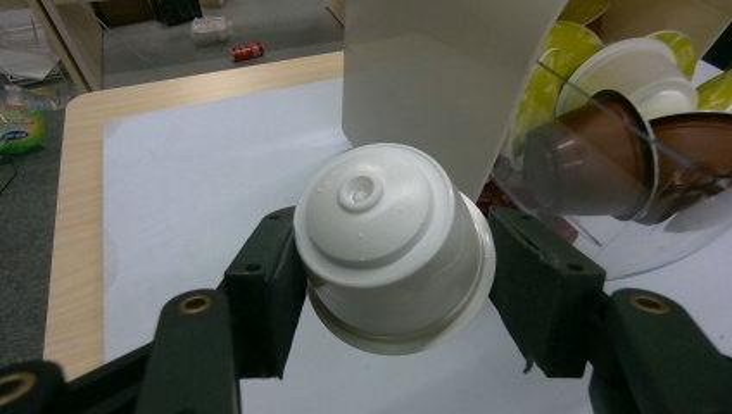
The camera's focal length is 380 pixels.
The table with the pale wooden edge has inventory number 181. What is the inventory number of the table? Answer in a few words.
181
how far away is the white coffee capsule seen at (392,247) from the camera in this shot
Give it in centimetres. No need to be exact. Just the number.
7
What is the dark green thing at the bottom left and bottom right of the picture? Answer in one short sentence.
It is the gripper, with its two jaws reaching in from both sides.
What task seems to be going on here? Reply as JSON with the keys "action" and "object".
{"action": "gripping", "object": "white coffee capsule"}
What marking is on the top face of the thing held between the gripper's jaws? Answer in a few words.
a small raised ring in the centre
